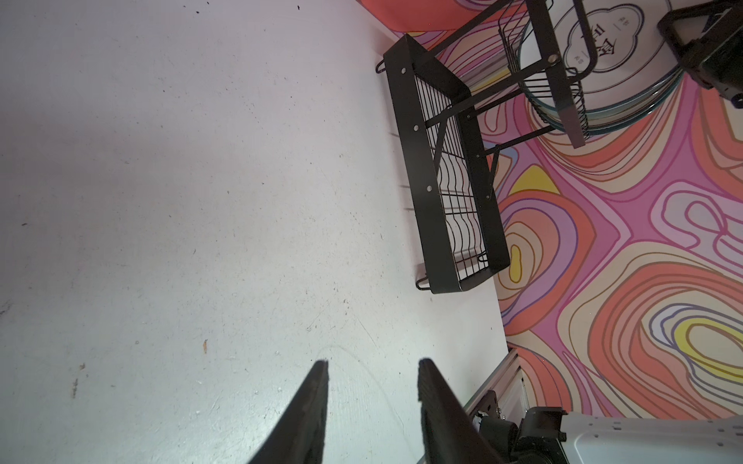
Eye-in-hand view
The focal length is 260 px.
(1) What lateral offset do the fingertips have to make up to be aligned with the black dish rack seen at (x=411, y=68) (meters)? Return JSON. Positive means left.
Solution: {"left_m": -0.062}
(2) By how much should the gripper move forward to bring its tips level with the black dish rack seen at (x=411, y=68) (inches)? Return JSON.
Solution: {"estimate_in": 16.4}
